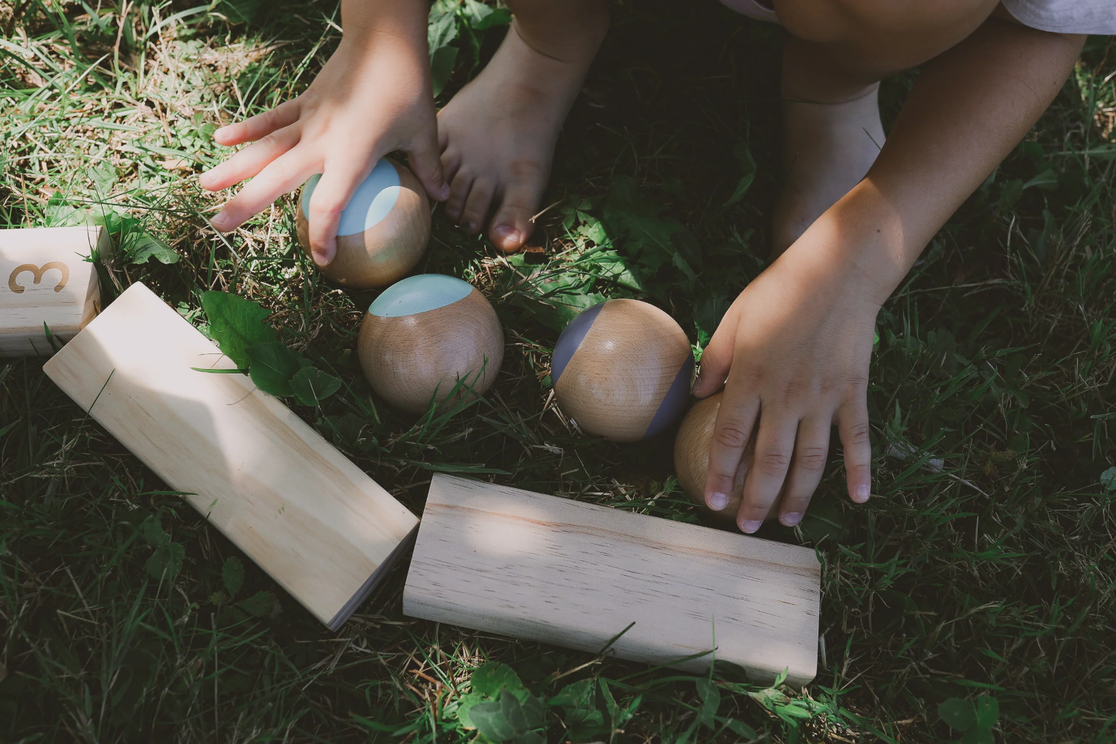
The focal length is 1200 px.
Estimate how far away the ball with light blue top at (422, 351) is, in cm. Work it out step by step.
Edge pixels: (357, 344), (504, 344)
Real size ≈ 5.9 cm
Size in the image = 504 - 357 = 147 px
Depth = focal length · real size / size in the image = 1200 · 5.9 / 147 = 48.2 cm
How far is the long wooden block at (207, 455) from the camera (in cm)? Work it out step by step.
Edge pixels: (84, 327), (379, 582)
Real size ≈ 15.5 cm
Size in the image = √((379 - 84)² + (582 - 327)²) = 390 px
Depth = focal length · real size / size in the image = 1200 · 15.5 / 390 = 47.7 cm
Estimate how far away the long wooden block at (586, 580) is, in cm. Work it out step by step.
Edge pixels: (415, 543), (817, 622)
Real size ≈ 15.9 cm
Size in the image = √((817 - 415)² + (622 - 543)²) = 410 px
Depth = focal length · real size / size in the image = 1200 · 15.9 / 410 = 46.5 cm
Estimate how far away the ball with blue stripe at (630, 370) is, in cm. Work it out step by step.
Edge pixels: (551, 370), (694, 370)
Real size ≈ 5.7 cm
Size in the image = 694 - 551 = 143 px
Depth = focal length · real size / size in the image = 1200 · 5.7 / 143 = 47.8 cm
